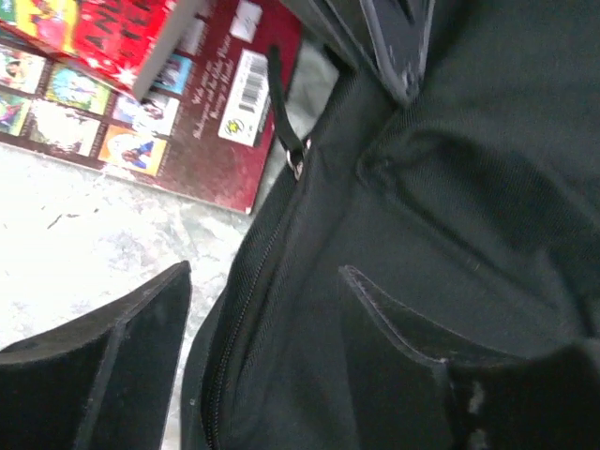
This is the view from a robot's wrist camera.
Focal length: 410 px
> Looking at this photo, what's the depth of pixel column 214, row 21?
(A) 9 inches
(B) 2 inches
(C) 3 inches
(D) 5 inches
A
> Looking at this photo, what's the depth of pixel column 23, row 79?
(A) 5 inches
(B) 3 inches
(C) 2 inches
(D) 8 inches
D
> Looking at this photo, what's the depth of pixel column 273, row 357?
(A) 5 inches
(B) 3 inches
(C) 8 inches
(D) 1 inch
C
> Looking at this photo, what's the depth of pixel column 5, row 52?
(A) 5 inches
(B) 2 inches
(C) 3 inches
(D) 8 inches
D
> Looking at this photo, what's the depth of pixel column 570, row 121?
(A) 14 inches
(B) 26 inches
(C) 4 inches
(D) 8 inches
D
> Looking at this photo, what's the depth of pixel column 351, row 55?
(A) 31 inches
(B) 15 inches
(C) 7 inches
C
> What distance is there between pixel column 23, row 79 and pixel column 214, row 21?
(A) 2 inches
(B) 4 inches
B
